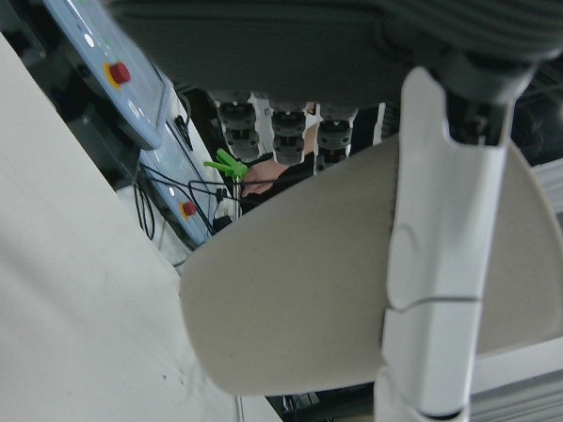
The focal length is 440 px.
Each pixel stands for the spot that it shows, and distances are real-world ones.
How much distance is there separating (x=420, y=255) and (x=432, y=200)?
0.01 metres

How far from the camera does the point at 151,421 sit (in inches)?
17.64

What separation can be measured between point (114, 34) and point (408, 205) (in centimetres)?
66.7

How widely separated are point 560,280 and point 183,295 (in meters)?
0.10

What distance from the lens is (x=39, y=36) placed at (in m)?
0.51

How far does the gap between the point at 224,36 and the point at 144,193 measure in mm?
705

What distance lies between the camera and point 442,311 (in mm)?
82

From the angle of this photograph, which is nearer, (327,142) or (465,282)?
(465,282)

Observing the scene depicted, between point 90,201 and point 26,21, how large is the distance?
0.738 ft

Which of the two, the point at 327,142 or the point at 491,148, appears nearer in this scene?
the point at 491,148

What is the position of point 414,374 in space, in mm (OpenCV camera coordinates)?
(27, 33, 87)

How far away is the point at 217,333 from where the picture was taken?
120 mm

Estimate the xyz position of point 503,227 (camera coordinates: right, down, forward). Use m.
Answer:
(0.050, 0.004, 0.098)

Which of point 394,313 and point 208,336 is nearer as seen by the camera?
point 394,313

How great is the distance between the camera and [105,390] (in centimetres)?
39.7

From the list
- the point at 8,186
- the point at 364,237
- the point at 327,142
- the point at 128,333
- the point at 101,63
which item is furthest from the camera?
the point at 101,63

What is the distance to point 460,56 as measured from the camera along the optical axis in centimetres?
6.7

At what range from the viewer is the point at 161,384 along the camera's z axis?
0.49m

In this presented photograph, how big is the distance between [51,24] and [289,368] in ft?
1.82

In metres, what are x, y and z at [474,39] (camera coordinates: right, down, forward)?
(0.027, -0.024, 0.060)

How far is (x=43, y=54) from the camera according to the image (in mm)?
514

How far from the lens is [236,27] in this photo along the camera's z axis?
7.5cm

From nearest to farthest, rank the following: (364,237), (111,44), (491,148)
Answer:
(491,148)
(364,237)
(111,44)
